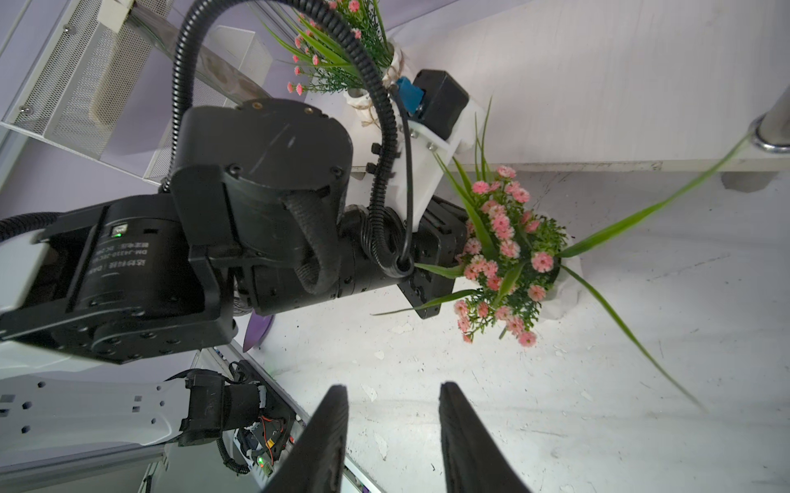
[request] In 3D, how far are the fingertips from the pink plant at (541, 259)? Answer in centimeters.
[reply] 12.8
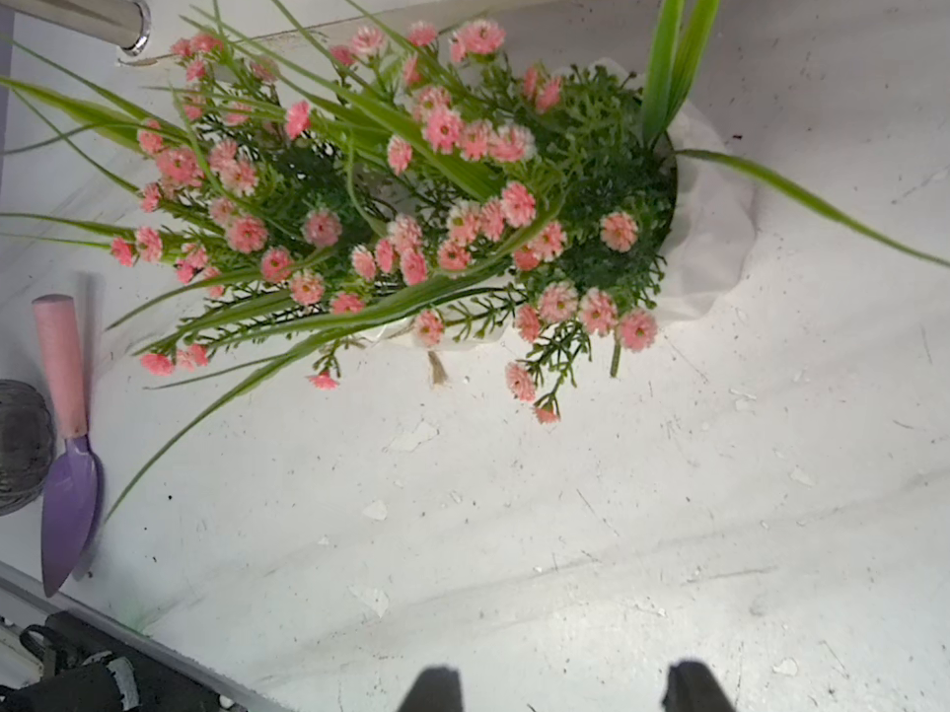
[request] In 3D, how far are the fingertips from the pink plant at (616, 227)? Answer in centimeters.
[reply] 11.6
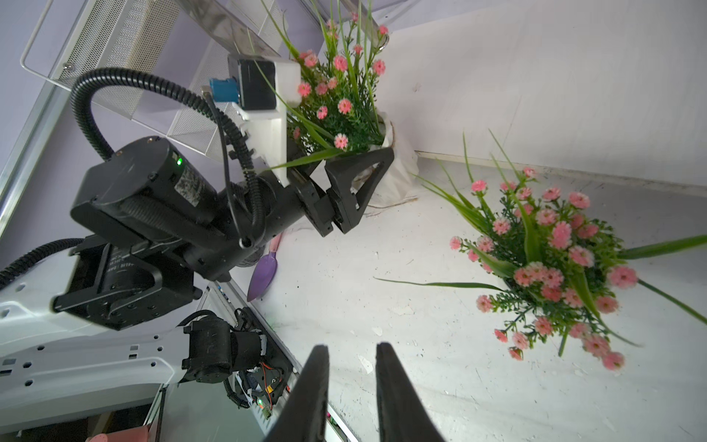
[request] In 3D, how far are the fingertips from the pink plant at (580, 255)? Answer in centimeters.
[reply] 13.5
